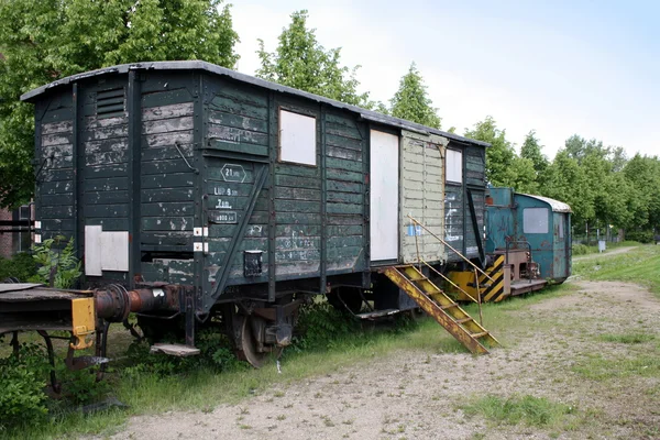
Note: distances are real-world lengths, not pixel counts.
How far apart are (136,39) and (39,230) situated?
20.0 feet

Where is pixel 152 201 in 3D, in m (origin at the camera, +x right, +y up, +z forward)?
(-2.14, 0.22, 7.23)

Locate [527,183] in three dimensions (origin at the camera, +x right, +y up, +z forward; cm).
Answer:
(991, 185, 3008)

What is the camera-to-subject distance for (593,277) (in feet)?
71.7

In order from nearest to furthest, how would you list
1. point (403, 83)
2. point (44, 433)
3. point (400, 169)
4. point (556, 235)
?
point (44, 433), point (400, 169), point (556, 235), point (403, 83)

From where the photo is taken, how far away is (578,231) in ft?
157

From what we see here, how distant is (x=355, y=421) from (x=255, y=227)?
2821 millimetres

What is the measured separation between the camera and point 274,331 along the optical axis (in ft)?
27.5

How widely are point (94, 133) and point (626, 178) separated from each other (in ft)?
189

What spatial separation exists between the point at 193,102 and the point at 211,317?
3105 mm

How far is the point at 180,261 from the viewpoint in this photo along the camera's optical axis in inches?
276

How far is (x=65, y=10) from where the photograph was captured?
12.8m

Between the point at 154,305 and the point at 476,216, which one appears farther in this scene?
the point at 476,216

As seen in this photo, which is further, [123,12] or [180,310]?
[123,12]

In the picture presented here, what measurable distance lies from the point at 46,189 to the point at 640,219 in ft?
182

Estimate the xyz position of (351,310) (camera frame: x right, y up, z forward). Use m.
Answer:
(0.40, -1.69, 11.12)

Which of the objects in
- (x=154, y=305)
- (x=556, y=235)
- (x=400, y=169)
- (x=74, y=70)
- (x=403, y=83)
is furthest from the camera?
(x=403, y=83)

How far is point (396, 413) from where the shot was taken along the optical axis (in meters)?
6.29

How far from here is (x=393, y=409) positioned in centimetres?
640

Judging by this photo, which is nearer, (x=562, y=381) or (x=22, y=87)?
(x=562, y=381)

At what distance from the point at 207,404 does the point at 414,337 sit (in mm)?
4910

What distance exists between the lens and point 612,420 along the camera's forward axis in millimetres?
5914

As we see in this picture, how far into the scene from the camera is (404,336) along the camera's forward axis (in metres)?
10.8
